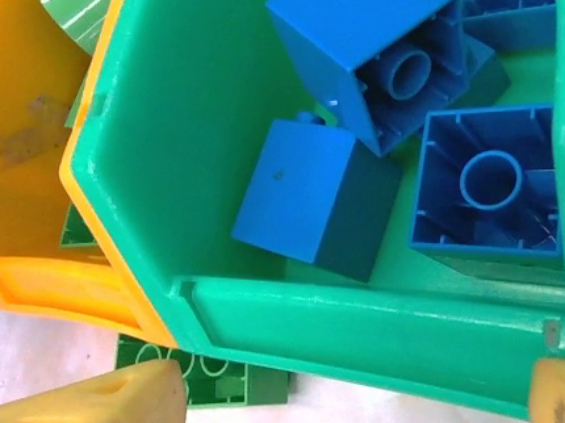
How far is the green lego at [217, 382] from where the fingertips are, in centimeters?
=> about 8.7 centimeters
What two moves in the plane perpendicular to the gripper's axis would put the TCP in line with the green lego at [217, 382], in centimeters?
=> left by 4.4 centimeters and down by 5.3 centimeters
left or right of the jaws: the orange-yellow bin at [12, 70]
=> left
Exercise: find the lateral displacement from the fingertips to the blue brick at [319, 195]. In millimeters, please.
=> left by 10 millimeters
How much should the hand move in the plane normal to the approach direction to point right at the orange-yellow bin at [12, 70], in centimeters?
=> left by 14.4 centimeters and up by 2.5 centimeters
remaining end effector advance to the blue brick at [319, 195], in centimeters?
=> about 5.7 centimeters
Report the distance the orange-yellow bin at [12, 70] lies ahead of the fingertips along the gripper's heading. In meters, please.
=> about 0.147 meters
